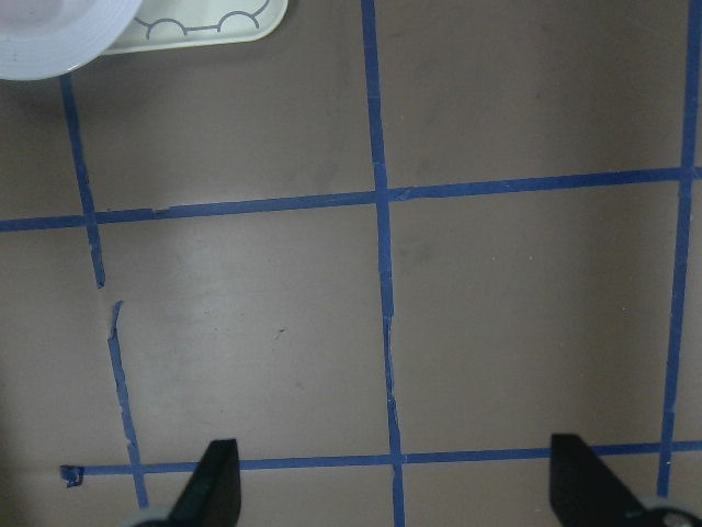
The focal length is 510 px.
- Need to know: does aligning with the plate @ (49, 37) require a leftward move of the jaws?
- Yep
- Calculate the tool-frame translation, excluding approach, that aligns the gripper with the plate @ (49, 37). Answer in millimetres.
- Left: 238mm, then up: 205mm
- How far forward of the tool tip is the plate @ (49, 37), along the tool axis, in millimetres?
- Approx. 234mm
